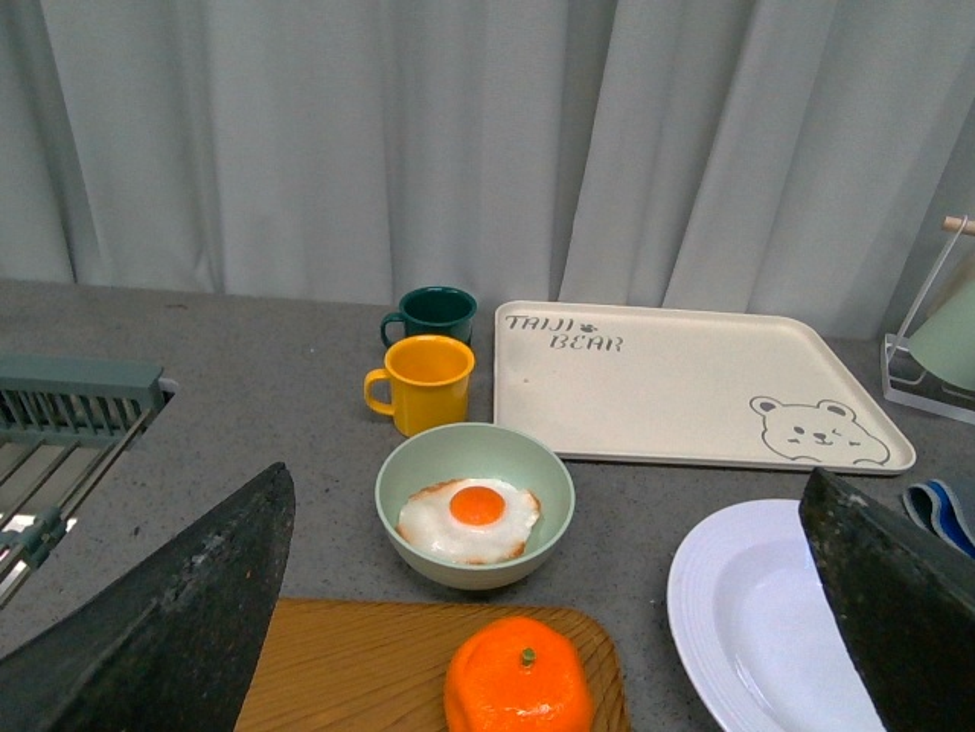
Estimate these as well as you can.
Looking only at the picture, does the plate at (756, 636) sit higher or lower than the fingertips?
Lower.
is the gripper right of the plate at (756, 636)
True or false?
False
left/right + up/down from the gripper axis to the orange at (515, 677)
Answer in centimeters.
Right by 0.4 cm and down by 20.5 cm.
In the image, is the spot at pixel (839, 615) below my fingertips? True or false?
True.
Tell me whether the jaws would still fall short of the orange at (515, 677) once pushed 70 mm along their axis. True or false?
True
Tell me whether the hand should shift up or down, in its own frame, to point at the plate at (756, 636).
Down.
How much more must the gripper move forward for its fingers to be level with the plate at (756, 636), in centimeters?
Roughly 17.3 cm.
